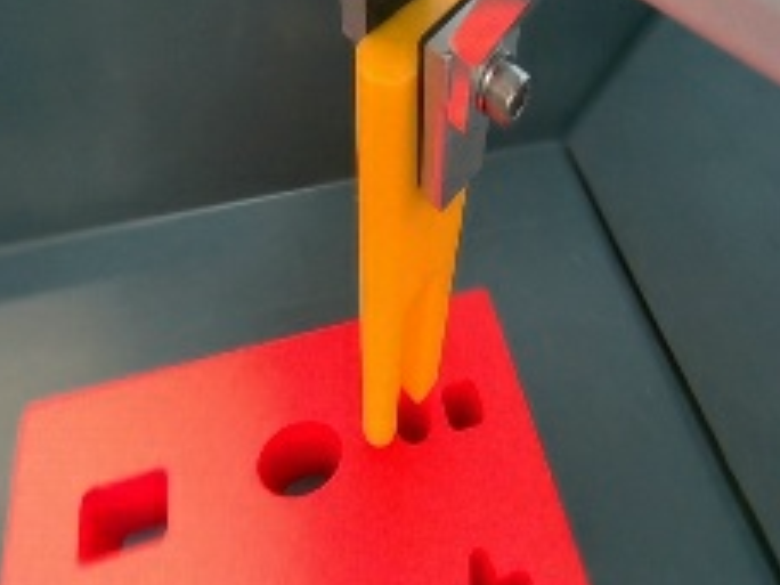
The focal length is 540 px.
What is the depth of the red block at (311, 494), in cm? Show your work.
True size ≈ 23.3 cm
Edge pixels: (15, 494), (555, 494)
Size in the image = 555 - 15 = 540 px
Distance = focal length × true size / size in the image = 540 × 23.3 / 540 = 23.3 cm
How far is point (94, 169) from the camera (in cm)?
33.5
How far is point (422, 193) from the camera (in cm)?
14.9
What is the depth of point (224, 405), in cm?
24.8
